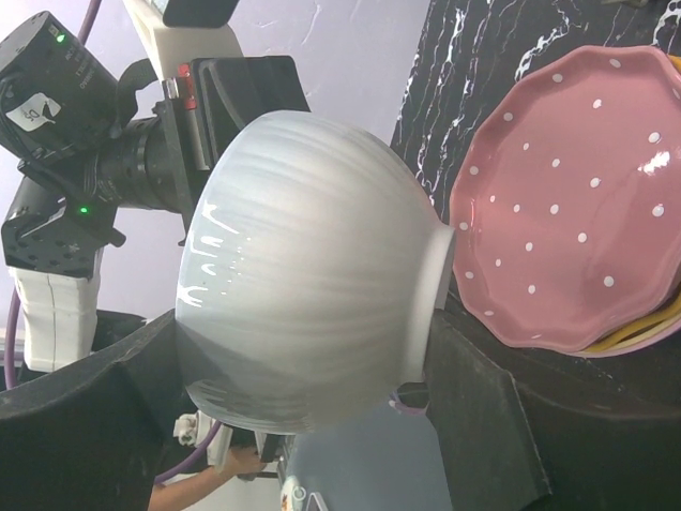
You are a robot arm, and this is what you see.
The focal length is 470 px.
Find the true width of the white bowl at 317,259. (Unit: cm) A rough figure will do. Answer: Probably around 7 centimetres.
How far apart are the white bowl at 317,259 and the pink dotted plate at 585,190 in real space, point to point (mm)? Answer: I get 245 millimetres.
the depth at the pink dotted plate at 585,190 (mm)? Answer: Close to 293 millimetres.
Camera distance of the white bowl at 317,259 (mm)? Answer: I'd say 124 millimetres.
